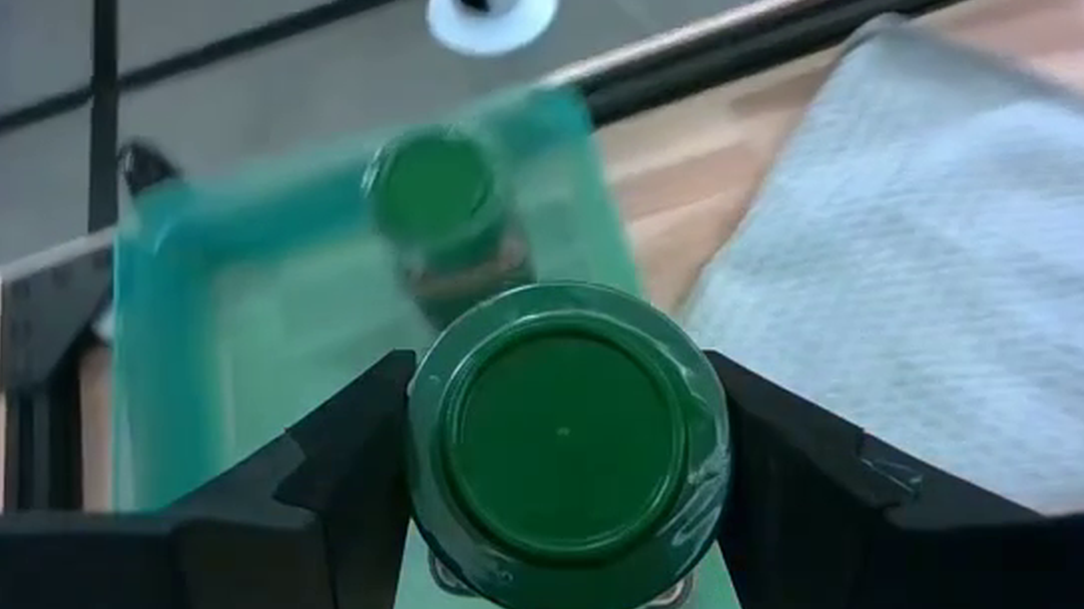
Dragging both straight at the camera, does the green cap at pixel (563, 432) reach it before the green-capped jar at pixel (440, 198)? Return JSON.
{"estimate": "yes"}

If this photo were flipped top-to-bottom, on which side of centre would the teal tray at pixel (262, 306) be: left or right? Return JSON.
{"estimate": "left"}

If the green-capped jar and the green cap at pixel (563, 432) swapped places, would the green-capped jar end up farther from the camera than it is now? Return JSON.
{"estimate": "no"}

